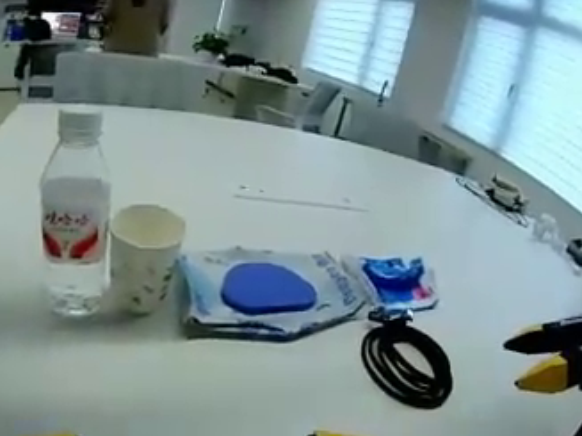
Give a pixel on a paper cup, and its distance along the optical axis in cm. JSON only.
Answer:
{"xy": [143, 257], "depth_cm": 26.8}

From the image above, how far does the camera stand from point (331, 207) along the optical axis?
705 mm

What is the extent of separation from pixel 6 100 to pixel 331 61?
3817 mm

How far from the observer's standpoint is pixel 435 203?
103.9cm

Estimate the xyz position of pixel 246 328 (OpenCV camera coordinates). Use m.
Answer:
(-0.038, 0.099, 0.326)

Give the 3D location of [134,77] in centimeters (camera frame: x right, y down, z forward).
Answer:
(-46.8, -46.6, 106.8)

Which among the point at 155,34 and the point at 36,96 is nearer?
the point at 36,96

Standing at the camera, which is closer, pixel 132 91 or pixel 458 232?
pixel 458 232

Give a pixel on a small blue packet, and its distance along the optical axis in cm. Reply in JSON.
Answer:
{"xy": [394, 278], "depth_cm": 47.9}

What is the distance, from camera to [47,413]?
0.185m

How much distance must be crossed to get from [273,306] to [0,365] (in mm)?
254

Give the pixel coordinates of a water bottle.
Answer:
[75, 235]

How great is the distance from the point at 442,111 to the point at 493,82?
54.6cm

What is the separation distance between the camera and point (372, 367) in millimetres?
347

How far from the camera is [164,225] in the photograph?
31.4 centimetres

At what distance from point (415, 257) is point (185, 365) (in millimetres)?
475

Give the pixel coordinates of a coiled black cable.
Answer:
(408, 360)

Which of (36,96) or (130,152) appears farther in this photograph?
(36,96)

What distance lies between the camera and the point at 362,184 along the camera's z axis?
92.4cm

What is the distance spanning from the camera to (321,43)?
13.621 ft

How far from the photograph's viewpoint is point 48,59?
2032mm
